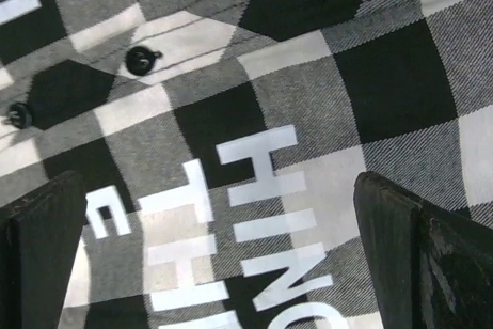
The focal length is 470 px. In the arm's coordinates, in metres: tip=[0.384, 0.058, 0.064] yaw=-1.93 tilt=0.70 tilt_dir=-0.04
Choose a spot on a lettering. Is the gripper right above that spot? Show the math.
Lettering: at (275, 225)
Spot straight below the gripper: (248, 145)
Offset right in the image ≈ 0.013 m
Offset up in the image ≈ -0.032 m
Image right, in the arm's axes = (cos(yaw), sin(yaw)) = (cos(-1.93), sin(-1.93)) = (-0.352, -0.936)
Image up, in the arm's axes = (-sin(yaw), cos(yaw)) = (0.936, -0.352)
Move = offset right × image right + offset up × image up = 0.013 × (-0.352, -0.936) + (-0.032) × (0.936, -0.352) = (-0.035, -0.001) m
New position = tip + move = (0.384, 0.058) + (-0.035, -0.001) = (0.349, 0.057) m
Distance to move = √((-0.035)² + (-0.001)²) = 0.035 m
Lined up (within 0.02 m)? 0.035 ≥ 0.02, so no
